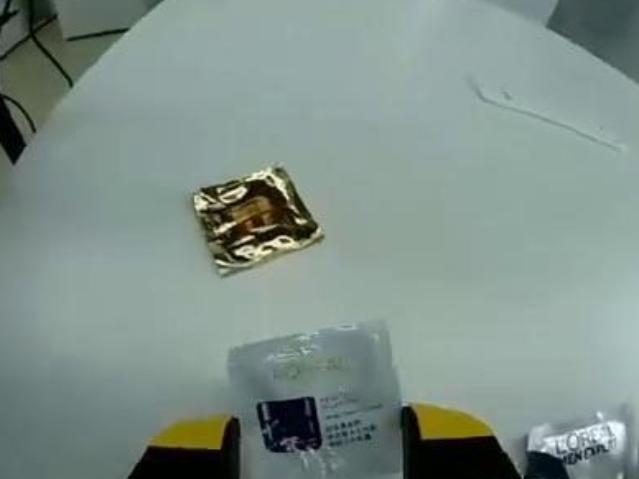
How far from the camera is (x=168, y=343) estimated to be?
16.2cm

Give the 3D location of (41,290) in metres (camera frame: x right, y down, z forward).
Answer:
(-0.173, 0.030, 0.165)

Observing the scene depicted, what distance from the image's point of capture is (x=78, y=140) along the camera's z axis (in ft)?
0.781

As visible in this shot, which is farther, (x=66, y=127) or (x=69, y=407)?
(x=66, y=127)

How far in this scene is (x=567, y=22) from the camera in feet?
7.264

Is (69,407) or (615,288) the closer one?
(69,407)

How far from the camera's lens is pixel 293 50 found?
342 millimetres

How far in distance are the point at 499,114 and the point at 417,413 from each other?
339 mm

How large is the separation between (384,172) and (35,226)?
26.0cm

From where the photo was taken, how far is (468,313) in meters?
0.191

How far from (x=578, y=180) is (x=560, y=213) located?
0.079 meters

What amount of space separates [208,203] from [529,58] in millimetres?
588

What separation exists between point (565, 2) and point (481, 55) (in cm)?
342.5

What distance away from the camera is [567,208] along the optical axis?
0.258 meters

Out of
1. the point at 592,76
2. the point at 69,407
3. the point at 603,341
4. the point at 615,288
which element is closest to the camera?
the point at 69,407

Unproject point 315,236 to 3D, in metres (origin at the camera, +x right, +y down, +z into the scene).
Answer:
(-0.002, -0.002, 0.207)

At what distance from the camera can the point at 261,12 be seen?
40.7cm

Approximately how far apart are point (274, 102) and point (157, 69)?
0.144 metres

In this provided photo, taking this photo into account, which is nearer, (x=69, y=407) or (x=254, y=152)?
(x=69, y=407)

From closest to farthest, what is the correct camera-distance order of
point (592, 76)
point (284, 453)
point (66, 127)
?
point (284, 453) → point (66, 127) → point (592, 76)

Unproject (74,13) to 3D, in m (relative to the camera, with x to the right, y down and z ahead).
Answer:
(-1.705, -1.602, 1.598)

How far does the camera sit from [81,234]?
190mm

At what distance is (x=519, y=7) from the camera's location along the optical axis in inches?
79.11
